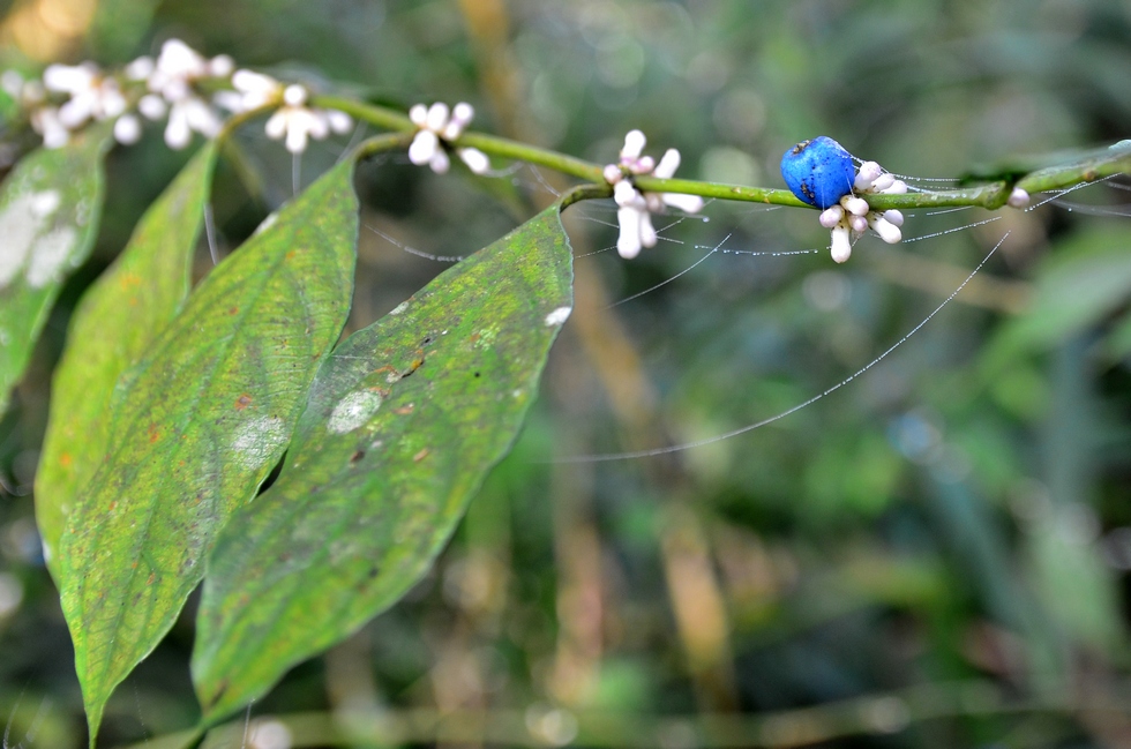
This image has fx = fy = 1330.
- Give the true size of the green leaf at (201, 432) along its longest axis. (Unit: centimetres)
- 7.6 centimetres or so.
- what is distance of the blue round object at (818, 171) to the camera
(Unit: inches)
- Looks like 6.4 inches.
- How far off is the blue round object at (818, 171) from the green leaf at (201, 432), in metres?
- The distance is about 0.082 metres.
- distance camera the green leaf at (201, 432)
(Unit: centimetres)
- 16.2 centimetres or so.
